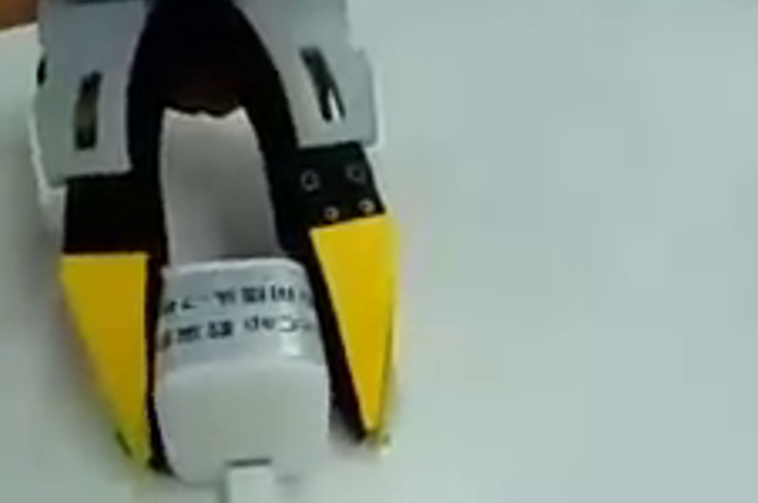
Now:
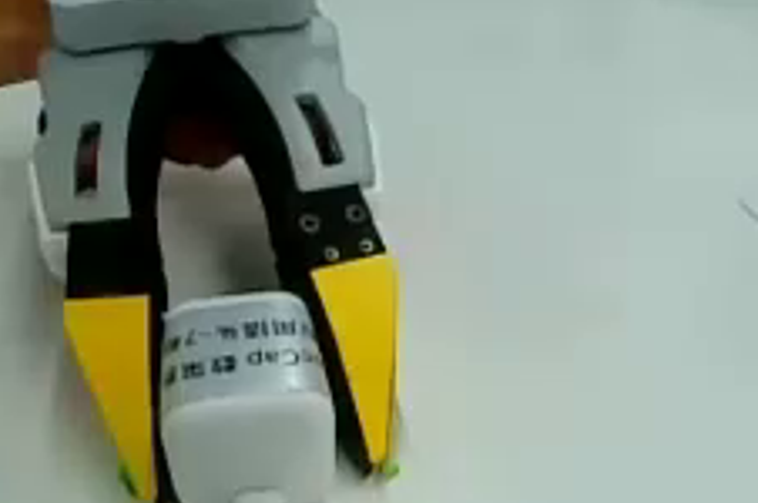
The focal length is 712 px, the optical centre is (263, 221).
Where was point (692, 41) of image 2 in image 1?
[706, 23]
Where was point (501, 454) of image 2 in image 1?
[512, 434]
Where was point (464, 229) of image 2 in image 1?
[475, 200]
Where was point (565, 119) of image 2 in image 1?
[578, 93]
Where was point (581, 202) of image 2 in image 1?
[595, 178]
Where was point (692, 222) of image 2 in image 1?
[707, 204]
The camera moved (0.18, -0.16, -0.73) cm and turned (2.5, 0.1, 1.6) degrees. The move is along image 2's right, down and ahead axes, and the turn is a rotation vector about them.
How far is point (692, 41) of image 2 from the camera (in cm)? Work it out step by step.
Match in image 1: (706, 23)
Lens distortion: too large to triangulate
Depth: about 52.3 cm
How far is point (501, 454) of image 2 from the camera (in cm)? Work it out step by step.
Match in image 1: (512, 434)
Lens distortion: too large to triangulate
Depth: about 15.7 cm
